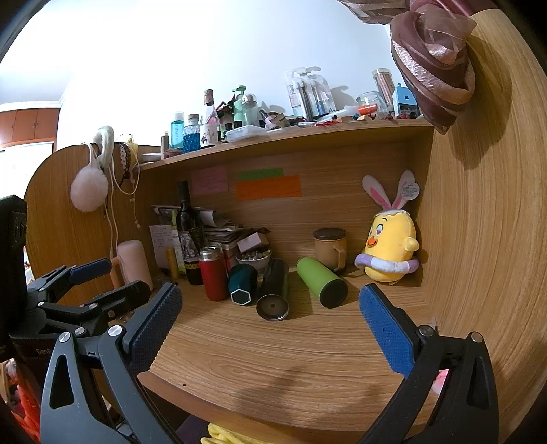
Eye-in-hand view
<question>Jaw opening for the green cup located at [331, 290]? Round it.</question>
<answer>6 centimetres.</answer>
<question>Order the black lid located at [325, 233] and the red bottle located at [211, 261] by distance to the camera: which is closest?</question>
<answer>The red bottle.</answer>
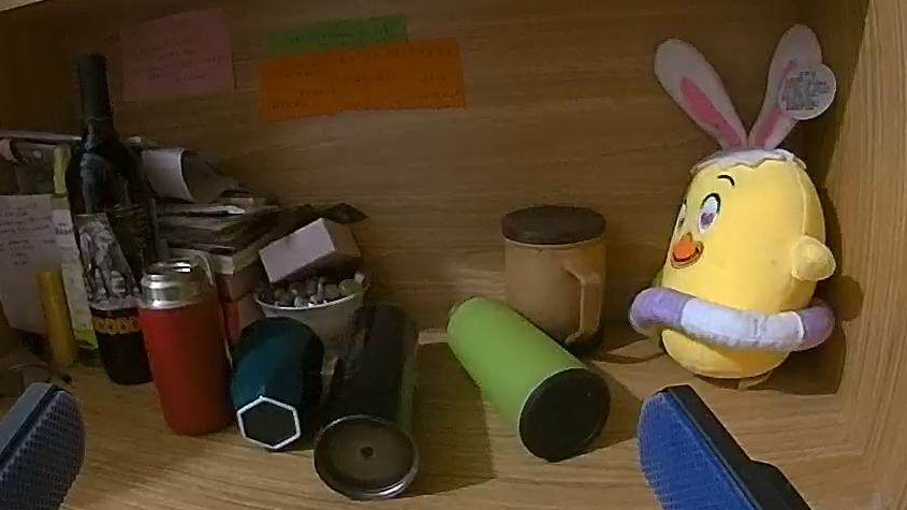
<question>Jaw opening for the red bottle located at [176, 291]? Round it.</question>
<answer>6 centimetres.</answer>
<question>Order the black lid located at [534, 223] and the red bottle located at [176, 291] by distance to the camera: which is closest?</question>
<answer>The red bottle.</answer>
